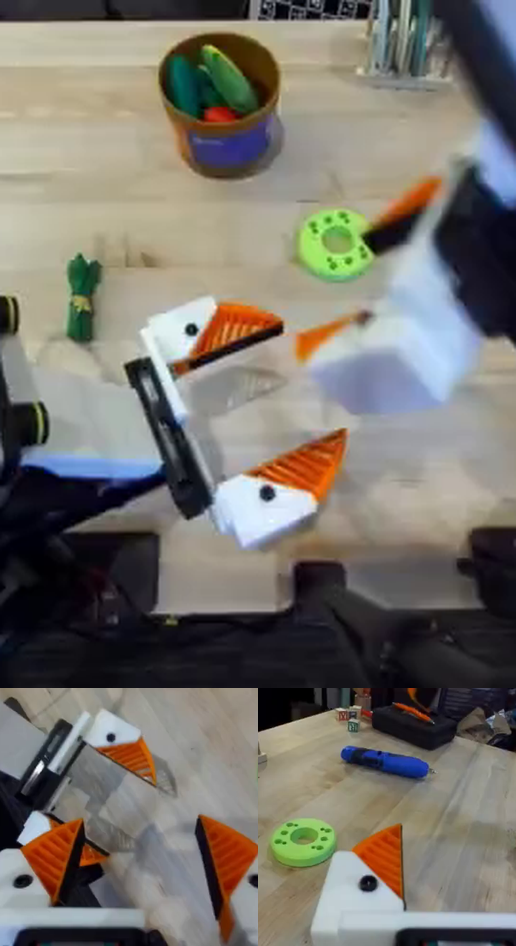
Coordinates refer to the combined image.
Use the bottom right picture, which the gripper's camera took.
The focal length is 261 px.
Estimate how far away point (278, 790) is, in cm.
49.4
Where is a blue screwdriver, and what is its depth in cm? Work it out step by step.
Position in the image: (385, 759)
Opposite edges: (340, 753), (429, 771)
Size in pixels = √((429 − 340)² + (771 − 753)²) = 91 px
True size ≈ 21.0 cm
Distance = focal length × true size ÷ size in pixels = 261 × 21.0 ÷ 91 = 60.2 cm
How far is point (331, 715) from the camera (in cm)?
90.0
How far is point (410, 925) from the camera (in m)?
0.12
